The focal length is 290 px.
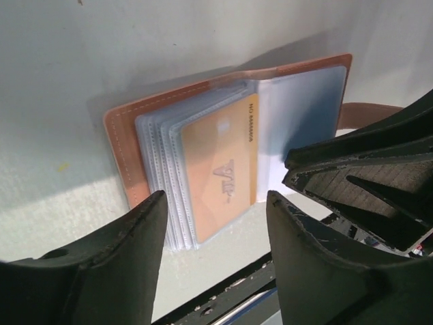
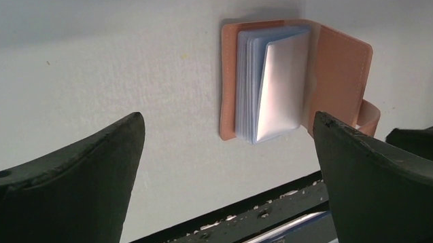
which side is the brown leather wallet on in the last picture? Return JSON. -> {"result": "right"}
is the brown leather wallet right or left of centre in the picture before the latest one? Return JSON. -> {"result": "right"}
